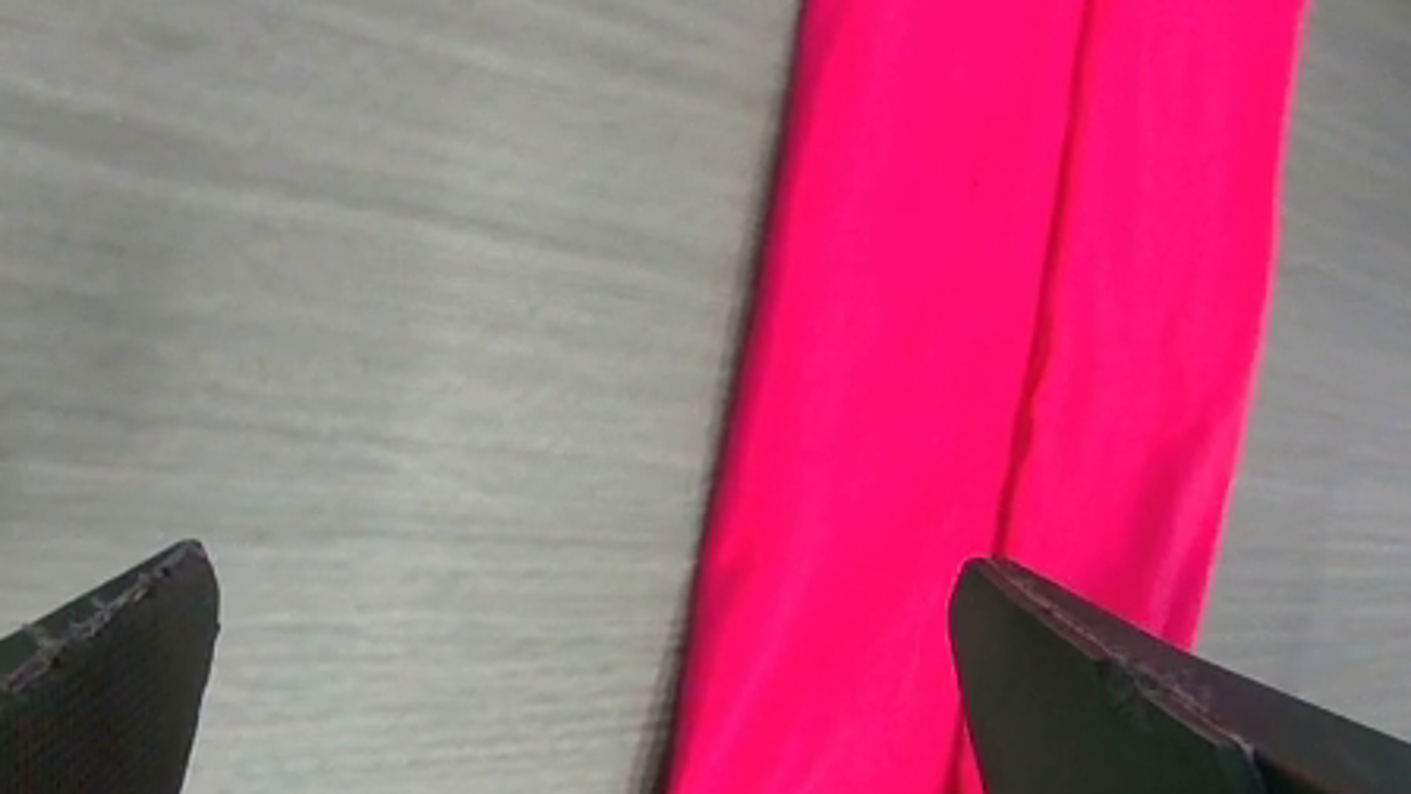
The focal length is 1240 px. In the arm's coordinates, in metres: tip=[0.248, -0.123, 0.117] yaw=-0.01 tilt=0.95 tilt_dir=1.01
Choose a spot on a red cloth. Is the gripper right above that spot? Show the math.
Red cloth: at (1006, 332)
Spot straight below the gripper: (274, 467)
Error right in the picture ~ 0.208 m
Error up in the picture ~ 0.020 m
Picture right, in the arm's axes = (cos(yaw), sin(yaw)) = (cos(-0.01), sin(-0.01)) = (1.000, -0.010)
Picture up, in the arm's axes = (-sin(yaw), cos(yaw)) = (0.010, 1.000)
Move = error right * picture right + error up * picture up = 0.208 * (1.000, -0.010) + 0.020 * (0.010, 1.000) = (0.208, 0.018) m
Target = tip + move = (0.248, -0.123) + (0.208, 0.018) = (0.456, -0.105) m
Length of the move = sqrt(0.208**2 + 0.018**2) = 0.209 m
Lined up (within 0.02 m)? 0.209 >= 0.02, so no
